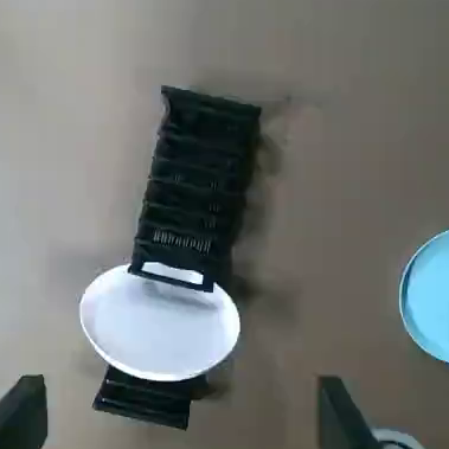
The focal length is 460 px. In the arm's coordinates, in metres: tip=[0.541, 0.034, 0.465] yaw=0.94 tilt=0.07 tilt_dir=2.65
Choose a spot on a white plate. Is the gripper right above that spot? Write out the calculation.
White plate: at (156, 331)
Spot straight below the gripper: (208, 248)
Gap right in the picture ≈ -0.060 m
Gap up in the picture ≈ -0.091 m
Picture right, in the arm's axes = (cos(yaw), sin(yaw)) = (cos(0.94), sin(0.94)) = (0.590, 0.808)
Picture up, in the arm's axes = (-sin(yaw), cos(yaw)) = (-0.808, 0.590)
Move = gap right · picture right + gap up · picture up = -0.060 · (0.590, 0.808) + (-0.091) · (-0.808, 0.590) = (0.038, -0.102) m
Target = tip + move = (0.541, 0.034) + (0.038, -0.102) = (0.579, -0.068) m
Length of the move = √(0.038² + (-0.102)²) = 0.109 m
Lined up (within 0.02 m)? 0.109 ≥ 0.02, so no
